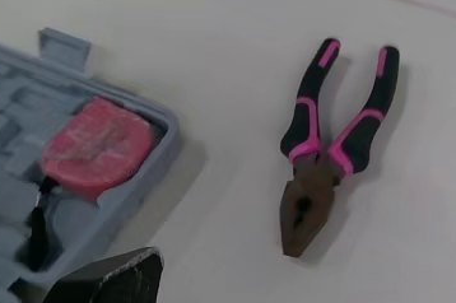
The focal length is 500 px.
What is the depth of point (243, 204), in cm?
27.0
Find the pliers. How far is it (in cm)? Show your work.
Location: (319, 171)
Opposite edges: (286, 133), (368, 161)
Apparent size = sqrt((368 - 286)^2 + (161 - 133)^2) = 87 px
Physical size ≈ 4.8 cm
Distance from the camera = focal length * physical size / apparent size = 500 * 4.8 / 87 = 27.6 cm
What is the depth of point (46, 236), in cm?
26.0
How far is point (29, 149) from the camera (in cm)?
28.6
